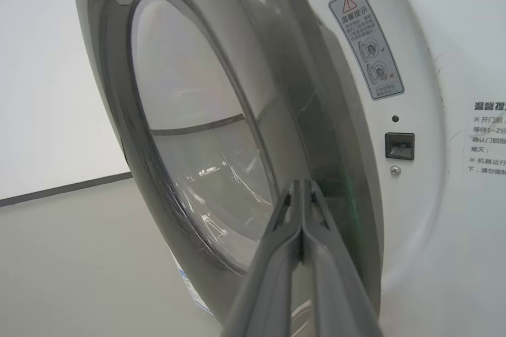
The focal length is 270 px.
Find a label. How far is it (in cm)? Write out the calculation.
Position in the image: (350, 7)
Opposite edges: (354, 51), (384, 37)
Size in pixels = √((384 - 354)² + (51 - 37)²) = 33 px
Real size ≈ 2.4 cm
Distance from the camera = focal length × real size / size in pixels = 270 × 2.4 / 33 = 19.6 cm
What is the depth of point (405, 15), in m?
0.174
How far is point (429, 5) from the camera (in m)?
0.157
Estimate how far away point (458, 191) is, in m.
0.186
